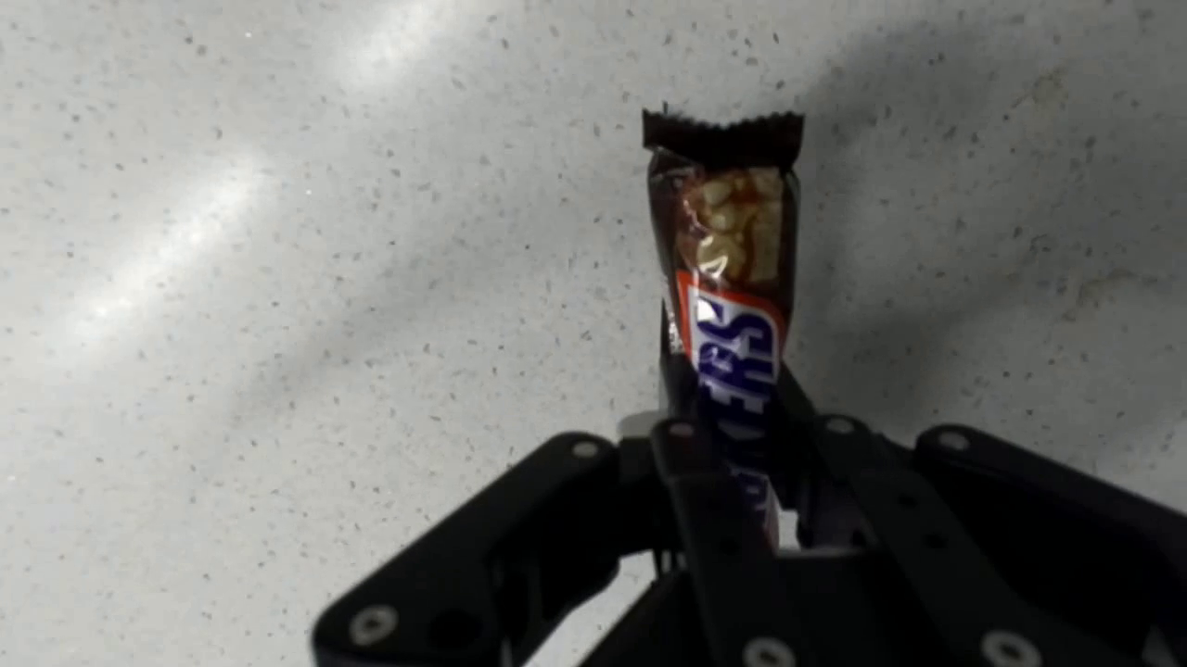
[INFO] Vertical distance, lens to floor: 20.1 cm
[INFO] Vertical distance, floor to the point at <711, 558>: 13.1 cm
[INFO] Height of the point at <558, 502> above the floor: 11.0 cm
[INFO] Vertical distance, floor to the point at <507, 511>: 11.7 cm
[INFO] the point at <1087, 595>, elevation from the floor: 11.2 cm
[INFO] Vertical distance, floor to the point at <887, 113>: 0.0 cm
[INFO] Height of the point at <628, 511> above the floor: 9.8 cm
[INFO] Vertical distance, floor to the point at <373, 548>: 0.0 cm
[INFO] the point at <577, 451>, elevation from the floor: 9.7 cm
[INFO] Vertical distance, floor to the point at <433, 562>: 12.9 cm
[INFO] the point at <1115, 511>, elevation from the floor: 11.1 cm
